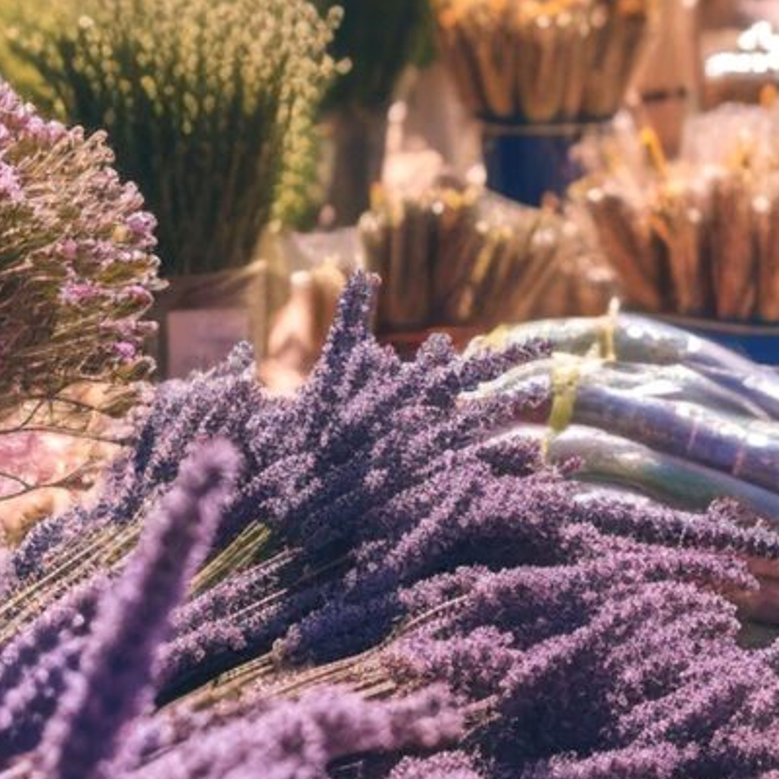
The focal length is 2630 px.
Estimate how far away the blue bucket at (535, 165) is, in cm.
381.1
